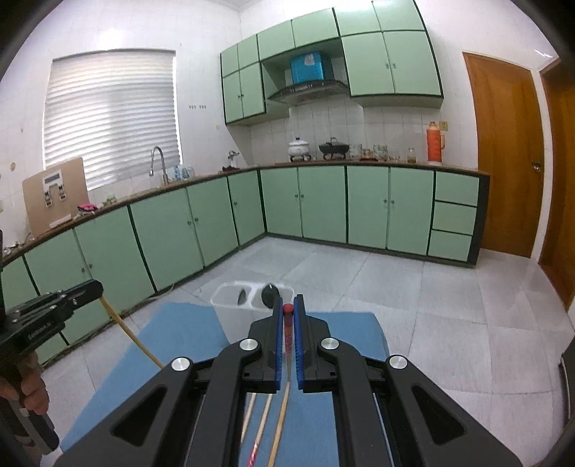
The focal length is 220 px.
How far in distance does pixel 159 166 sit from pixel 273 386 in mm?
2270

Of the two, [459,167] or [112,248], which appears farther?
[459,167]

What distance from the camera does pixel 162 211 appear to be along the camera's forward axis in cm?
141.2

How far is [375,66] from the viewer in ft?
4.074

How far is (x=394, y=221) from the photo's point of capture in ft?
5.381

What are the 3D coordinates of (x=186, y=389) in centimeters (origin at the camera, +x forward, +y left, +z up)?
(5.1, 3.0, -4.3)

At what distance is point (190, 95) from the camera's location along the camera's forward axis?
6.073 ft

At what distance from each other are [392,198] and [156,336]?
5.646 ft

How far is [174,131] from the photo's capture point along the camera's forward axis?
1.828m

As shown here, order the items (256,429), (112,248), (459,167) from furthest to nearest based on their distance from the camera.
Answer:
(459,167) > (112,248) > (256,429)

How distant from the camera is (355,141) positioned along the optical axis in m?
2.049

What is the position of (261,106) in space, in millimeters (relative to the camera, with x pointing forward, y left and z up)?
(1989, 279, 1467)

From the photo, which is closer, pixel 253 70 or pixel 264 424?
pixel 264 424

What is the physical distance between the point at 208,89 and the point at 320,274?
2399mm

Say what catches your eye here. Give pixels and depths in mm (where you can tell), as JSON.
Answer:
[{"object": "white two-cell holder", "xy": [229, 315], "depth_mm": 379}, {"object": "black spoon", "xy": [269, 292]}, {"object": "metal spoon", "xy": [242, 297], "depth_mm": 374}]

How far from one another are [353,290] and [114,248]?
5.380 ft

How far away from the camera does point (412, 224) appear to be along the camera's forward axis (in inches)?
61.33

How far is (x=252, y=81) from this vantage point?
6.246 feet
